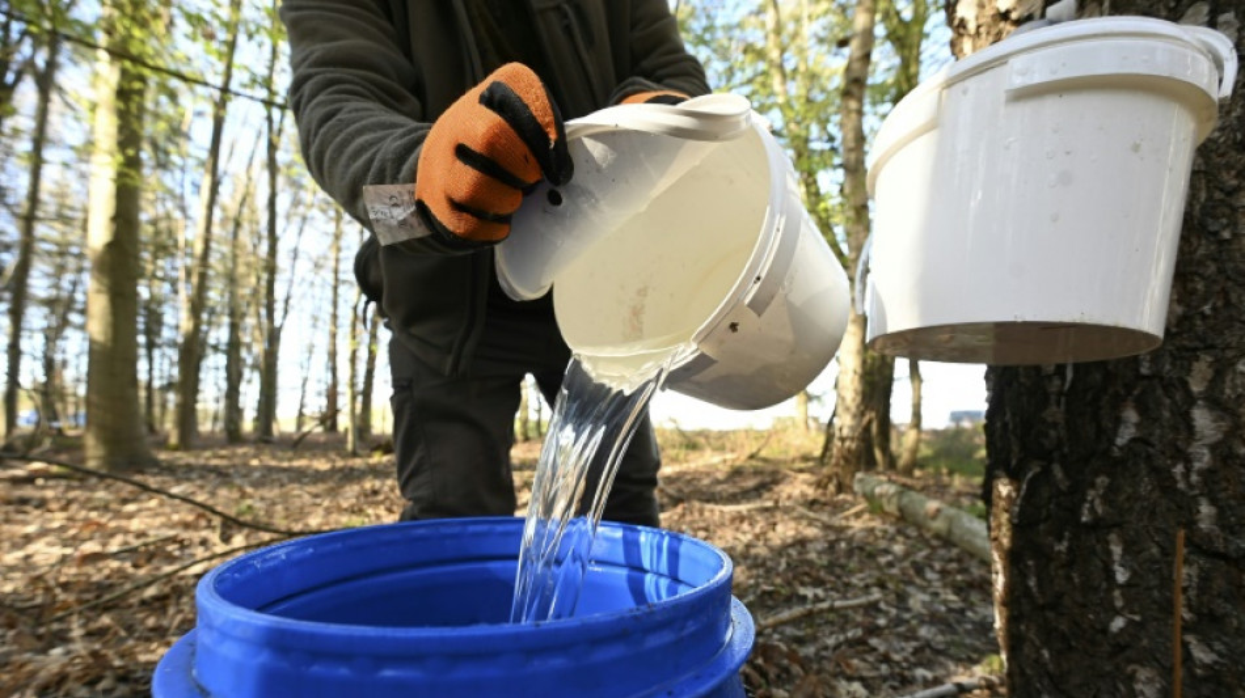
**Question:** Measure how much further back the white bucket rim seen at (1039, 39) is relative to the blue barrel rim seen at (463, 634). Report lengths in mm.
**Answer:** 185

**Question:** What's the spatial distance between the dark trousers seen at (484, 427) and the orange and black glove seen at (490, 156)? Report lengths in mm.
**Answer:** 572

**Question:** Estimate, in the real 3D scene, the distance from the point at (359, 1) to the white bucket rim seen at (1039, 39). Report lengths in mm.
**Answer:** 746

